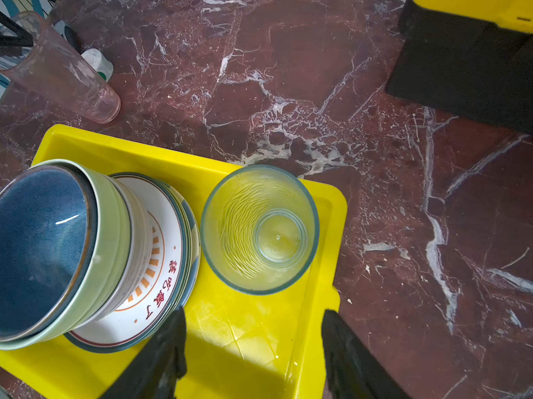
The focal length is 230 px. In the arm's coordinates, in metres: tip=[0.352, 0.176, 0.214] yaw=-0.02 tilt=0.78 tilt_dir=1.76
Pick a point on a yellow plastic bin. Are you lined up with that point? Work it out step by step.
Yellow plastic bin: pixel (254, 349)
Where the gripper would land if lowered vertically: (266, 301)
Gap right in the image ≈ -0.035 m
Gap up in the image ≈ -0.069 m
Image right, in the arm's axes = (cos(yaw), sin(yaw)) = (cos(-0.02), sin(-0.02)) = (1.000, -0.020)
Image up, in the arm's axes = (-sin(yaw), cos(yaw)) = (0.020, 1.000)
Move = gap right × image right + gap up × image up = -0.035 × (1.000, -0.020) + (-0.069) × (0.020, 1.000) = (-0.036, -0.068) m
Goal = tip + move = (0.352, 0.176) + (-0.036, -0.068) = (0.316, 0.108) m
Length of the move = √((-0.036)² + (-0.068)²) = 0.077 m
Lined up (within 0.02 m)? 0.077 ≥ 0.02, so no
